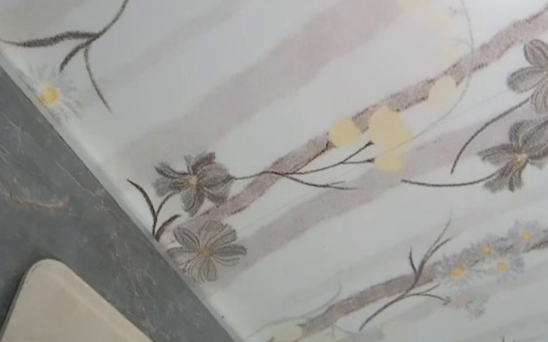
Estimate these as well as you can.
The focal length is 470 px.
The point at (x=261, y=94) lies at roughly 54 cm from the camera.
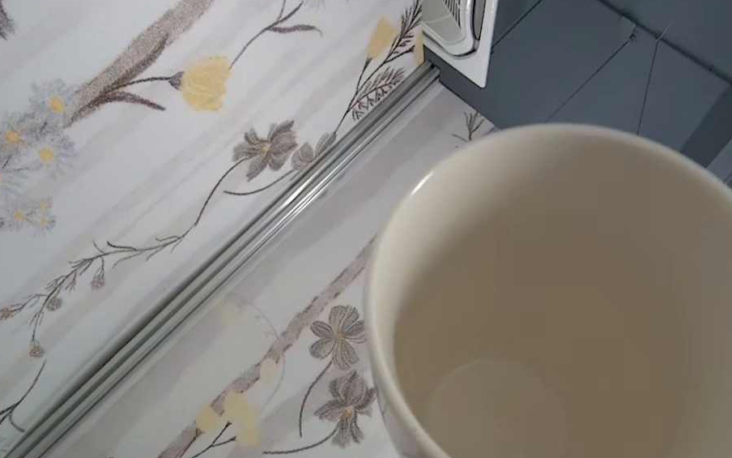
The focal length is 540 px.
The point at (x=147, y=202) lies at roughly 72 cm from the camera.
